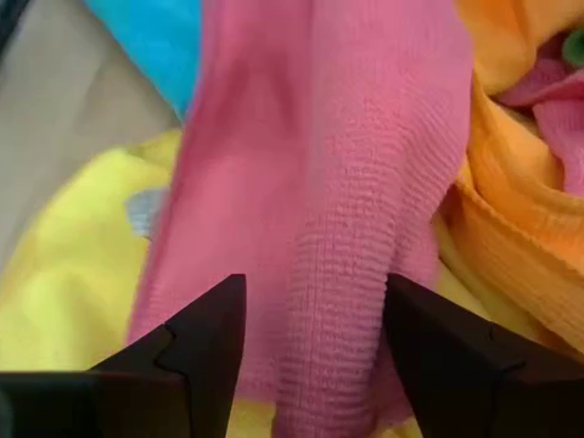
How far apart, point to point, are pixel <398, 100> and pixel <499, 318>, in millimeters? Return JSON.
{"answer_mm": 75}
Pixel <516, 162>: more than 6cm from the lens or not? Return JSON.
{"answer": true}
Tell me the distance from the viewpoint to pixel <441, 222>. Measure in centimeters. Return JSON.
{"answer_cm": 13.8}
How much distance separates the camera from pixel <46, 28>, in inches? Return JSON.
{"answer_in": 8.5}
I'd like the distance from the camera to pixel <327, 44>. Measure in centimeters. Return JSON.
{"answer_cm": 10.8}
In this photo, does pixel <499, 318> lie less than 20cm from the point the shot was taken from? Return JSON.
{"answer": true}
